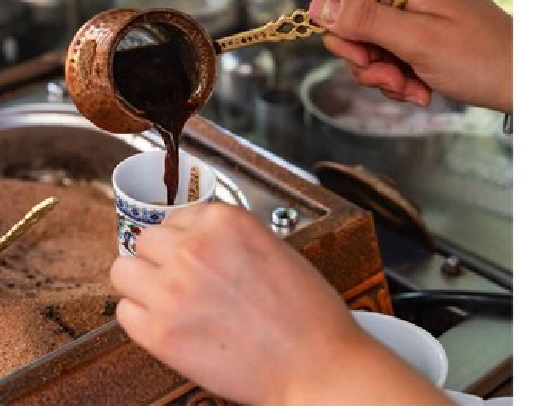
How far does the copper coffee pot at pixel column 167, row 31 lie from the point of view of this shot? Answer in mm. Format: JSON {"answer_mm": 911}
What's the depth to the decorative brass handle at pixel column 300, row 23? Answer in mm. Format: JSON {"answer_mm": 910}
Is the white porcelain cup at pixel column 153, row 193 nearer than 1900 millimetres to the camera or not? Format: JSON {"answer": true}
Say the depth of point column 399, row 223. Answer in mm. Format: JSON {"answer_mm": 1093}
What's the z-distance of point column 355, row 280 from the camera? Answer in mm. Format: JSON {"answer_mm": 974}
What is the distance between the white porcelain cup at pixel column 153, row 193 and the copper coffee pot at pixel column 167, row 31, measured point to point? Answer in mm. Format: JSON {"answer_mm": 103}
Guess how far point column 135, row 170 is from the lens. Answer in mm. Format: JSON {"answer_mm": 928}
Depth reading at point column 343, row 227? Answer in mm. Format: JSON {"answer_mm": 970}
